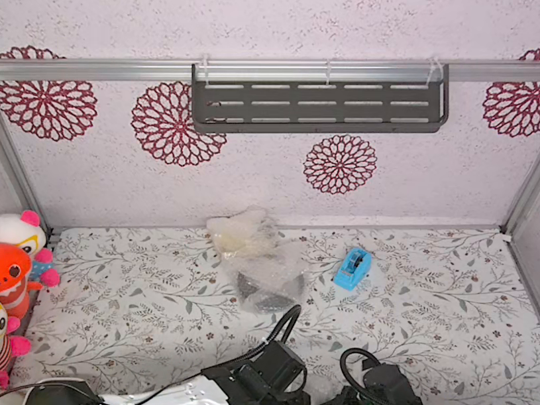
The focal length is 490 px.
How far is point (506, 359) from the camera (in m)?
1.008
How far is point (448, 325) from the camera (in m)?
1.064
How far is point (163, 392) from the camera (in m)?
0.565
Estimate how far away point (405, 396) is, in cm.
73.2
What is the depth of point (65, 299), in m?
1.105
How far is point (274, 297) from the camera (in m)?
1.073
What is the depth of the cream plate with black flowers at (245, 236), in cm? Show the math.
True span ≈ 15.5 cm
Edge pixels: (214, 243), (276, 228)
Span in the image = √((276 - 214)² + (243 - 228)²) = 64 px
Depth = focal length · true span / span in the image = 490 · 15.5 / 64 = 118.7 cm
